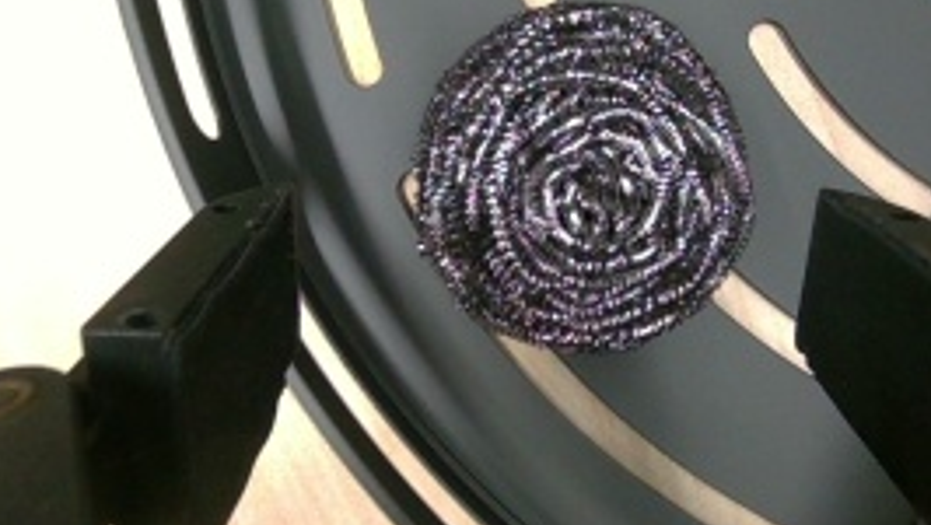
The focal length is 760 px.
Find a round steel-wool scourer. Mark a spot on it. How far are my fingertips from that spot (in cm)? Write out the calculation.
Where the fingertips would meet: pixel (535, 219), depth: about 11.2 cm
Round steel-wool scourer: pixel (586, 194), depth: about 12.6 cm
Ahead = object depth - fingertip depth = 12.6 - 11.2 = 1.4 cm
Right of the fingertips: about 1.0 cm
Down from the fingertips: about -0.3 cm
Straight-line distance = sqrt(ahead^2 + right^2 + down^2) = sqrt(1.4^2 + 1.0^2 + (-0.3)^2) = 1.7 cm
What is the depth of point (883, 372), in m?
0.083
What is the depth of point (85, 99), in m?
0.166
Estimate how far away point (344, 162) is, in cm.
16.4
